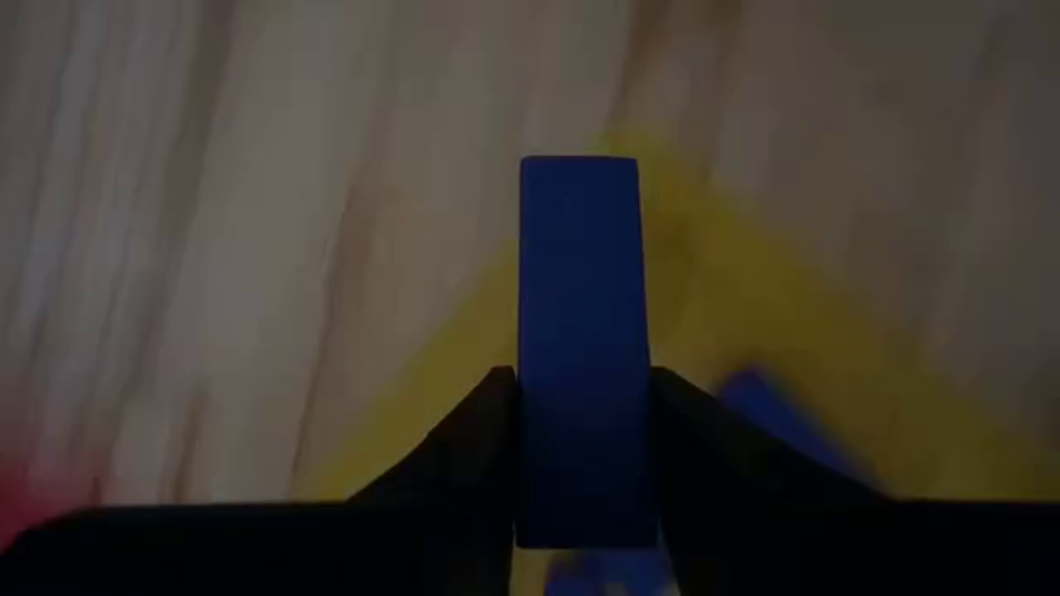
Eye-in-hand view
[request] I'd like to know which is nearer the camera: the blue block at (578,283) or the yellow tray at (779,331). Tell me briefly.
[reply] The blue block is nearer.
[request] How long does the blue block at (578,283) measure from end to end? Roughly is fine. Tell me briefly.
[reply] About 0.08 m, I think.
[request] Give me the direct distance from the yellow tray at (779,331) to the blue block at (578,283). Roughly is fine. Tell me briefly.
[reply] That's roughly 0.16 m.
